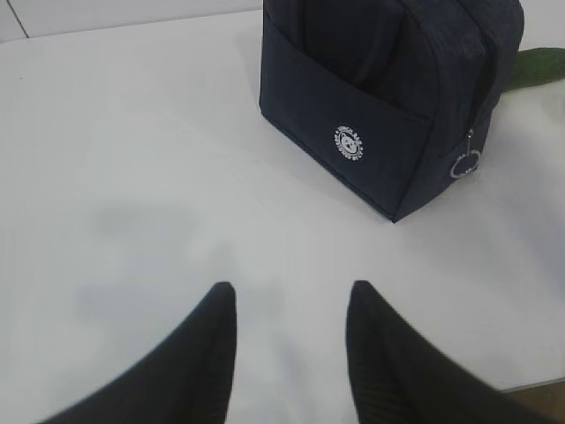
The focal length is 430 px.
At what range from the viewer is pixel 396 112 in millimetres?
330

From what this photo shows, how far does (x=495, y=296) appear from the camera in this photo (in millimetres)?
367

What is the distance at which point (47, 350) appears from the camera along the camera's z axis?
0.35 meters

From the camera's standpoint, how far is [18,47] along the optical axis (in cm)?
60.5

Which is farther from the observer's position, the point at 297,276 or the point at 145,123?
the point at 145,123

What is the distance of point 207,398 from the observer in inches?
3.28

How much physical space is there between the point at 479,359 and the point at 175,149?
35.2 centimetres

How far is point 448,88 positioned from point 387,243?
0.16 meters

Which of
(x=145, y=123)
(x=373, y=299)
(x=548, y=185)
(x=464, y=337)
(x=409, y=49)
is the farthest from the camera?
(x=145, y=123)

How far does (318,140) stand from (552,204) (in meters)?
0.23

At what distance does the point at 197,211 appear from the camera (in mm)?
427

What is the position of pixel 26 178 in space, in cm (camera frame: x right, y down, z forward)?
(-26.7, -1.9, 45.8)

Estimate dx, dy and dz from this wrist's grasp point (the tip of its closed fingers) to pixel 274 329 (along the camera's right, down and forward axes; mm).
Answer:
(-9, 75, 233)

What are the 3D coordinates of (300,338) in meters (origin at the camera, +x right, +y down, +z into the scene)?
(0.014, 0.113, 0.349)

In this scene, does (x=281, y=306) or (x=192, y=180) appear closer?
(x=281, y=306)

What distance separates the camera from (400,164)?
1.182 ft

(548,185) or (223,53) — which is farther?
(223,53)

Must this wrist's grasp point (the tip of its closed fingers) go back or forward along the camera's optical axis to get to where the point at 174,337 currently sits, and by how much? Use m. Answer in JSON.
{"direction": "back", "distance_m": 0.033}

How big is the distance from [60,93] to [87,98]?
3.8cm

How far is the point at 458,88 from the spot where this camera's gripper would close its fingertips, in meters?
0.25

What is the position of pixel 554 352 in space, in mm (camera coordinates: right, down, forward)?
(211, 120, 339)

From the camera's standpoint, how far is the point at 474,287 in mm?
373

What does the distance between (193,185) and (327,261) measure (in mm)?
160

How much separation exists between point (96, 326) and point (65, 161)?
201mm

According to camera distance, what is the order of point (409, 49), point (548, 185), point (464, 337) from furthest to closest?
point (548, 185) → point (464, 337) → point (409, 49)

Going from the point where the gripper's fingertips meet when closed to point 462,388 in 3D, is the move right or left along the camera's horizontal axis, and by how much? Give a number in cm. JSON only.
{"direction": "right", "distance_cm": 2.6}

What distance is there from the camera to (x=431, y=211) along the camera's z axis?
421 mm
